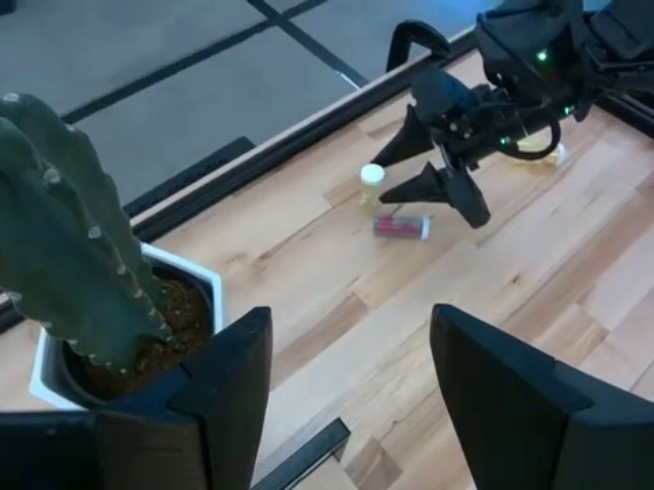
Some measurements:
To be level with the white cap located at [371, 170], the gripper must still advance 15.9 inches.
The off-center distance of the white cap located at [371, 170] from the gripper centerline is 2.2 inches right.
